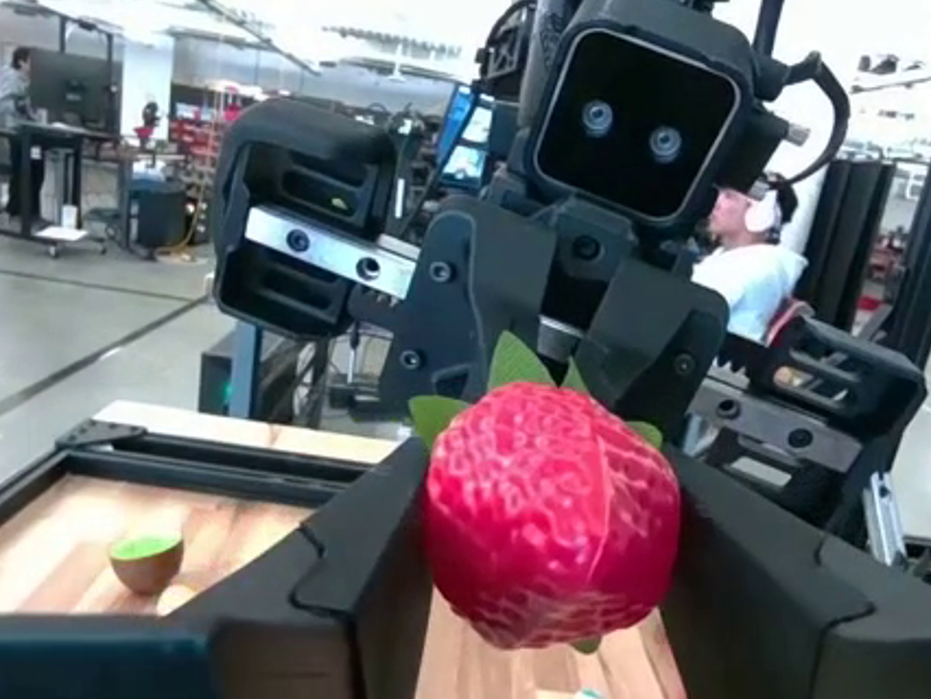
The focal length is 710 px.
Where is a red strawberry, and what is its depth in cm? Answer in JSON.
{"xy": [549, 516], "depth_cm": 7.9}
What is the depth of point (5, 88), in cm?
508.8
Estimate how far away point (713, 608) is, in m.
0.079
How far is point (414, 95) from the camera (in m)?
4.891
